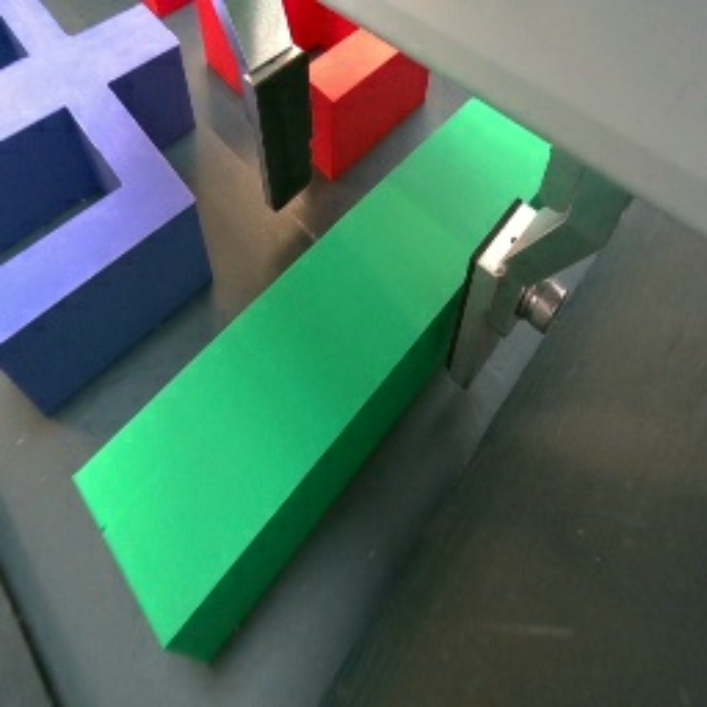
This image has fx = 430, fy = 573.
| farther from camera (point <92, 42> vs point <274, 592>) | point <92, 42> |
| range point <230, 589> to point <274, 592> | 2.8 cm |
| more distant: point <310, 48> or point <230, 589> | point <310, 48> |
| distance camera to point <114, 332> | 14.3 cm |
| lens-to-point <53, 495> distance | 13.0 cm |
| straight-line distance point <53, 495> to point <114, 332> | 4.2 cm |
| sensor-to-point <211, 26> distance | 20.1 cm |
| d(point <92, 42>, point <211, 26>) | 5.3 cm |
